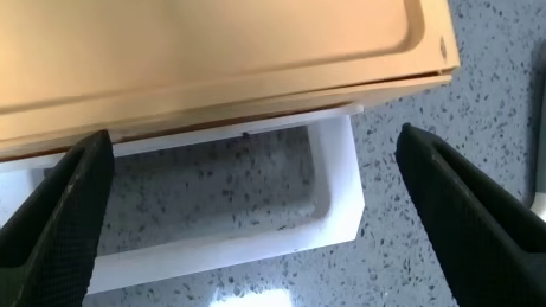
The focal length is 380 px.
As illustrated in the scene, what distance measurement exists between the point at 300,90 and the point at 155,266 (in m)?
0.087

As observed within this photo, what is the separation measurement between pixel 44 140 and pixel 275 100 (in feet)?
0.241

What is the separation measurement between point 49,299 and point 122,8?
9.0 centimetres

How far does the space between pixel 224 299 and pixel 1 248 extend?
13.8cm

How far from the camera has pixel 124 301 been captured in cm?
18.1

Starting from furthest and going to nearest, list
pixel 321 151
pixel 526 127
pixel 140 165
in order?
pixel 526 127
pixel 140 165
pixel 321 151

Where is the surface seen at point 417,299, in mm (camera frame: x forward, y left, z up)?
(218, -78, -79)

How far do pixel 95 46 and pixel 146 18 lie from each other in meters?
0.019

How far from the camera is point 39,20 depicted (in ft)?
0.368

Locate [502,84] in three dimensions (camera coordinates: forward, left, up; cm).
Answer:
(23.8, -13.1, 4.0)

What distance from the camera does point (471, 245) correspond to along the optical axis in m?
0.089

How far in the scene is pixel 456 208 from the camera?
0.094 m

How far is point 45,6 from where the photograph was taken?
11.3 centimetres

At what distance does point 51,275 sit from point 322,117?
0.377ft

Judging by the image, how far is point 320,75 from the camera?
0.421 feet

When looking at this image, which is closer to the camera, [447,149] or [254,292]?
[447,149]

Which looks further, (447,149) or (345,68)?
(345,68)

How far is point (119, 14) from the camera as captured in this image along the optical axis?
0.387 ft

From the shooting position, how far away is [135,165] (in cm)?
18.5

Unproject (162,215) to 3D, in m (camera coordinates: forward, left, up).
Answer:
(0.188, 0.056, -0.031)

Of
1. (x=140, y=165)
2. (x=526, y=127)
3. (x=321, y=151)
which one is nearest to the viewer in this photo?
(x=321, y=151)

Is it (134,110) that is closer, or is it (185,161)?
(134,110)

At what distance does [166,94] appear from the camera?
4.57 inches
